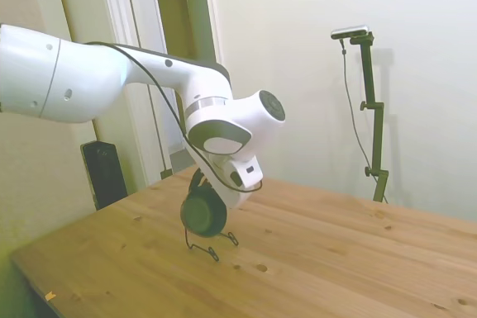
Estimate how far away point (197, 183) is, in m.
0.767
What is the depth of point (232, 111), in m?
0.555
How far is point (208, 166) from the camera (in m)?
0.718
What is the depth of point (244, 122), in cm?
56.3
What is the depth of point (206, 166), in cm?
72.3
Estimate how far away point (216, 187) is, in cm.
71.8
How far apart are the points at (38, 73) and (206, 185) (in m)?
0.444
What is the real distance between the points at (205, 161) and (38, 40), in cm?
40.7
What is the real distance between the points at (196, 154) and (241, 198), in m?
0.148
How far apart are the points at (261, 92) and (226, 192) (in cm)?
24.4
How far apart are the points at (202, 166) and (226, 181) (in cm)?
7.0
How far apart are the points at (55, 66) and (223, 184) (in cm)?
40.9
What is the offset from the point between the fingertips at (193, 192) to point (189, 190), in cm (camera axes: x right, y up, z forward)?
-0.6, 0.6, -1.2
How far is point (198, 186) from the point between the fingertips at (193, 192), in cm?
4.7
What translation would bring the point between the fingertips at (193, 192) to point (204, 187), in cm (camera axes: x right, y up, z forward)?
3.5, 2.1, -5.0
